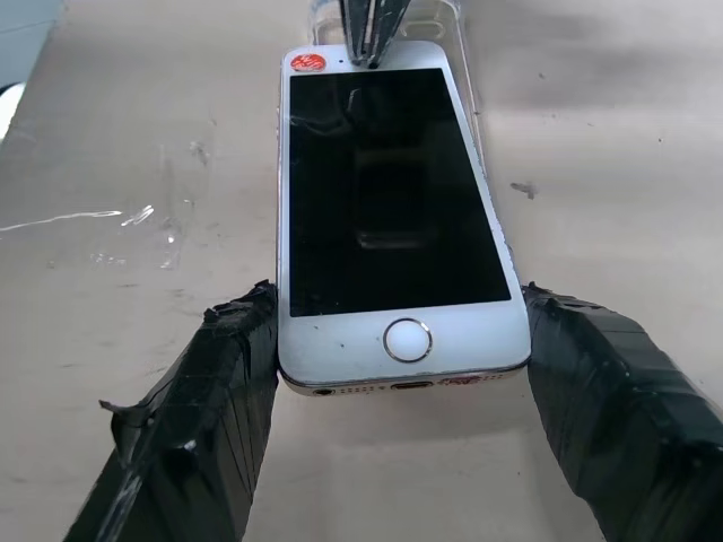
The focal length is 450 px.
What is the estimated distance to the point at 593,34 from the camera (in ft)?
0.57

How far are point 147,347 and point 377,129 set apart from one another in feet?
0.29

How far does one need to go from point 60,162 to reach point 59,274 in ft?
0.14

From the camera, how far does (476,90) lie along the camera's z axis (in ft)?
0.53

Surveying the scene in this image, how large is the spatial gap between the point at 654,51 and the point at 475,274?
142mm

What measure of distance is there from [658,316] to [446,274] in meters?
0.07

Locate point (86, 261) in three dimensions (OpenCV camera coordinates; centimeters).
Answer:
(-8.0, -0.3, 13.2)

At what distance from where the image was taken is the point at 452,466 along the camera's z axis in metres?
0.11

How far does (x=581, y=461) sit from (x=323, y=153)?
0.09 m

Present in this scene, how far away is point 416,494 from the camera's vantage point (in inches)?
4.26

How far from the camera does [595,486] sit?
0.224 ft

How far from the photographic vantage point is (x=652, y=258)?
0.447ft

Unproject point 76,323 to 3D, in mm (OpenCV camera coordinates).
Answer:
(-79, 15, 124)

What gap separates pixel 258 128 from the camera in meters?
0.15

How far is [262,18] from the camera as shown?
0.562ft

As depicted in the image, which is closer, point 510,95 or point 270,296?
point 270,296

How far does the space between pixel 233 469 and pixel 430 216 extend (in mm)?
72

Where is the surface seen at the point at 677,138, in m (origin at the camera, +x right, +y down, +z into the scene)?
(0.113, -0.047, 0.155)

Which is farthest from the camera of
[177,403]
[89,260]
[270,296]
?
[89,260]

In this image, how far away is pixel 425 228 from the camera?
10.9cm

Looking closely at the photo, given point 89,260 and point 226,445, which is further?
point 89,260

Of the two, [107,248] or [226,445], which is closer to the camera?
[226,445]

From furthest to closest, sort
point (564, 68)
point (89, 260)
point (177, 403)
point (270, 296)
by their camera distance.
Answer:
point (564, 68) → point (89, 260) → point (270, 296) → point (177, 403)
